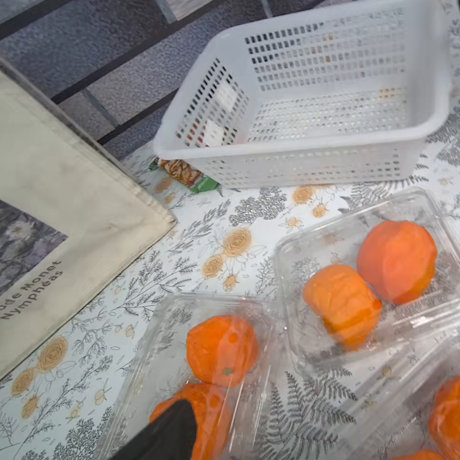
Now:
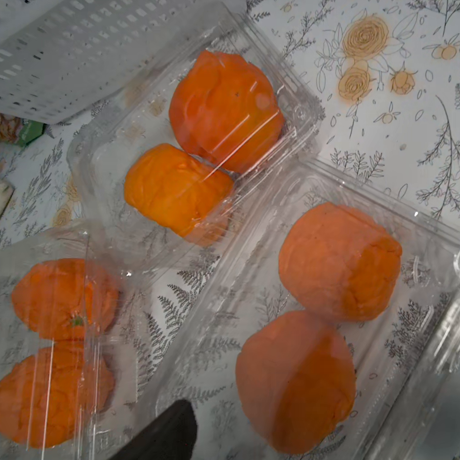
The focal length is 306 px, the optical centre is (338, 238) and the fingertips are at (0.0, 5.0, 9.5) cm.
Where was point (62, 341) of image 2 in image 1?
[215, 384]
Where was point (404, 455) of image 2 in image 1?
out of view
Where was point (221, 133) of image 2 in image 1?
[404, 285]
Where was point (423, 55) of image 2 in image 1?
out of view
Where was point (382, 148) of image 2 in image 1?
out of view
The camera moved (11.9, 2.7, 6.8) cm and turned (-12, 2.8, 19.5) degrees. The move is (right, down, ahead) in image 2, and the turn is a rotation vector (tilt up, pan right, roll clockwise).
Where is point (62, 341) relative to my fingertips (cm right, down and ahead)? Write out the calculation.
Same point in image 1: (215, 384)
Lens distortion: small
With the camera's turn undone = (215, 384) rotated by (12, -2.8, -19.5) degrees = (251, 346)
Shift in x = 251 - 62 = 189 px
Pixels from centre = 251 - 338 = -87 px
Depth = (focal length * move right - pixels from centre * move ahead) / shift = (306 * 11.9 - (-87) * 6.8) / 189 = (3641.4 - (-591.6)) / 189 = 4233 / 189 = 22.4 cm
Right of the camera: about -20.3 cm
Down from the camera: about 7.1 cm
From the fingertips = (right, down, depth) - fingertips = (-20.3, 7.1, 22.4) - (0.0, 5.0, 9.5) = (-20.3, 2.1, 12.9) cm
Between the fingers? no
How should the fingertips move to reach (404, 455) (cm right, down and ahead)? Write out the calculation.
Same point in image 1: out of view, so can't triangulate
Depth by eye: about 17.8 cm
Right of the camera: about 3.8 cm
Down from the camera: about 11.8 cm
From the fingertips = (right, down, depth) - fingertips = (3.8, 11.8, 17.8) - (0.0, 5.0, 9.5) = (3.8, 6.8, 8.3) cm
Between the fingers? no
